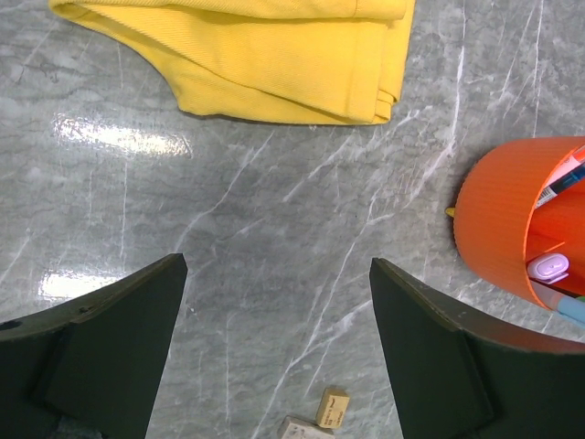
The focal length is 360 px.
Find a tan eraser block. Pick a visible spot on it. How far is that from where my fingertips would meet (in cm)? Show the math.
Where the fingertips would meet: at (277, 264), depth ≈ 14.9 cm
Tan eraser block: at (335, 400), depth ≈ 33.1 cm
Forward = object depth − fingertip depth = 33.1 − 14.9 = 18.2 cm
Right of the fingertips ≈ 4.7 cm
Down from the fingertips ≈ 14.8 cm
Total distance = √(forward² + right² + down²) = √(18.2² + 4.7² + 14.8²) = 23.9 cm
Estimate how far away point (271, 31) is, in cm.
25.6
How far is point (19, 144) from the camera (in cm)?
23.5
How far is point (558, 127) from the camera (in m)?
0.393
